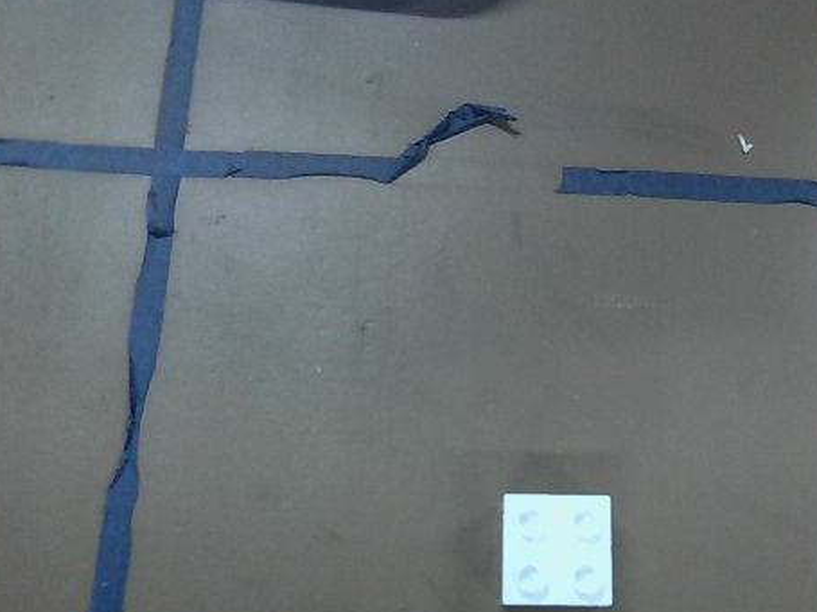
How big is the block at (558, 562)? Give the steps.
Physical size ≈ 3.1 cm
Edges: (558, 496), (558, 605)
Size in pixels = 605 - 496 = 109 px
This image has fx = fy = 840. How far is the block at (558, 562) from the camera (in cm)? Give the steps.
Distance = focal length * physical size / size in pixels = 840 * 3.1 / 109 = 23.9 cm
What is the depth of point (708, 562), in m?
0.264
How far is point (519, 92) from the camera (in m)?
0.298
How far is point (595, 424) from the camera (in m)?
0.272
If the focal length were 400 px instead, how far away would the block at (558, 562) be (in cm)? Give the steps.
Distance = focal length * physical size / size in pixels = 400 * 3.1 / 109 = 11.4 cm
